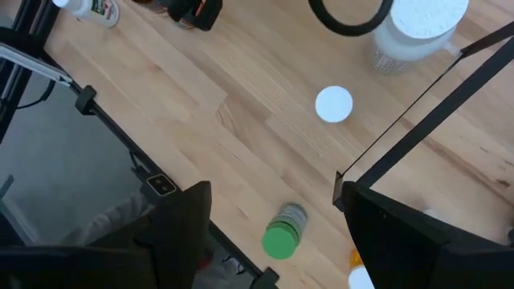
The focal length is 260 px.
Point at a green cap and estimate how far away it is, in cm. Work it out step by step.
Pixel: (281, 241)
Edge pixels: (271, 256), (288, 225)
Size in the image = sqrt((288 - 271)^2 + (256 - 225)^2) = 35 px
Actual size ≈ 4.7 cm
Depth = focal length * actual size / size in the image = 260 * 4.7 / 35 = 34.9 cm
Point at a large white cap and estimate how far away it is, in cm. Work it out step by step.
Pixel: (334, 101)
Edge pixels: (316, 104), (352, 104)
Size in the image = 352 - 316 = 36 px
Actual size ≈ 3.9 cm
Depth = focal length * actual size / size in the image = 260 * 3.9 / 36 = 28.2 cm
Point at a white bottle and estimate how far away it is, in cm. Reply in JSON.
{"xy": [99, 11], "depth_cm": 45.9}
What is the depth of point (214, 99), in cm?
44.9
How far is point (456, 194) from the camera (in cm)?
35.1
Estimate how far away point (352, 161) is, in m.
0.386
